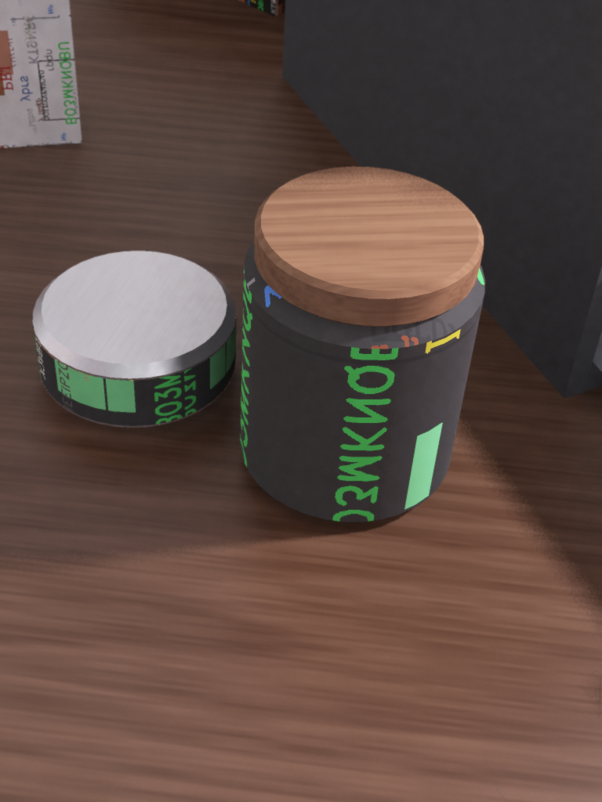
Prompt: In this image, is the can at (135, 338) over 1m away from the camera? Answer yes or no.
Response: No.

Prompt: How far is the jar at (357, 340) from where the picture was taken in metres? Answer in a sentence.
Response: I'd say 0.366m.

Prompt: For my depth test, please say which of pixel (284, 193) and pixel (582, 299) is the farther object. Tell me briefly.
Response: Pixel (582, 299).

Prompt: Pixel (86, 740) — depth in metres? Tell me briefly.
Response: Roughly 0.359m.

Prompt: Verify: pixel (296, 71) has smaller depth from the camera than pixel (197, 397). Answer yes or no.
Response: No.

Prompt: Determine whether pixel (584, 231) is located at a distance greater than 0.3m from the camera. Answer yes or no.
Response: Yes.

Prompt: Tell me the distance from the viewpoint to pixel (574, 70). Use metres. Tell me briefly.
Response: Estimated at 0.430m.

